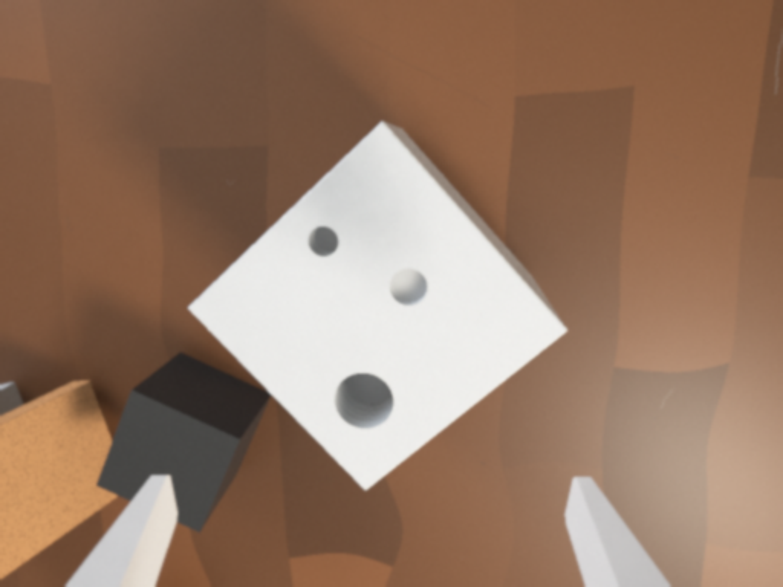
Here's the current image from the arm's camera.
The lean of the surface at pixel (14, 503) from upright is 21 deg.
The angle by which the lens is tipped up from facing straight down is 14 deg.
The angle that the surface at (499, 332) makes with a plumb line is 90 deg.
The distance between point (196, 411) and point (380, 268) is 4 inches.
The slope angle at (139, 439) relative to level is 0 deg.
